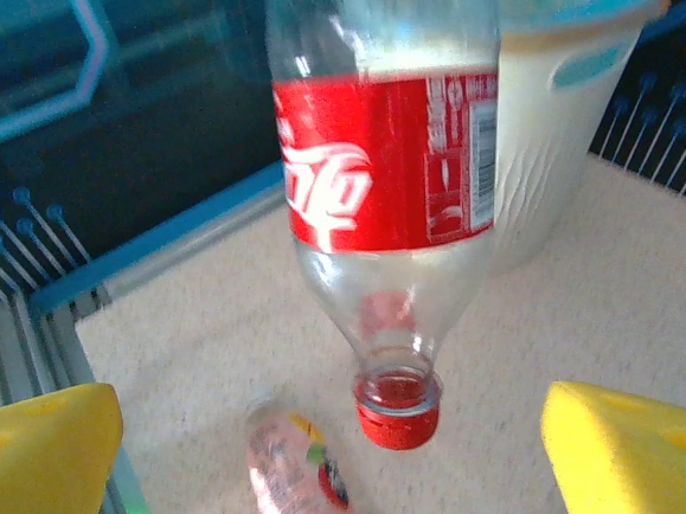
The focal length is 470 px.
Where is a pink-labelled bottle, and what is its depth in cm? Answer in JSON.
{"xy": [383, 43], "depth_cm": 11.4}
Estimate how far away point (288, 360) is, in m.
0.49
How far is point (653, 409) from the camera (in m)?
0.08
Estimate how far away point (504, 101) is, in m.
0.35
